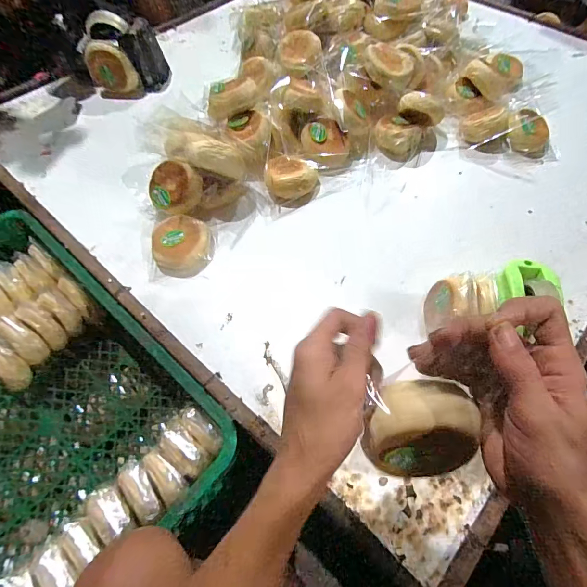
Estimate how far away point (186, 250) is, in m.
0.549
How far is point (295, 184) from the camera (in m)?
0.615
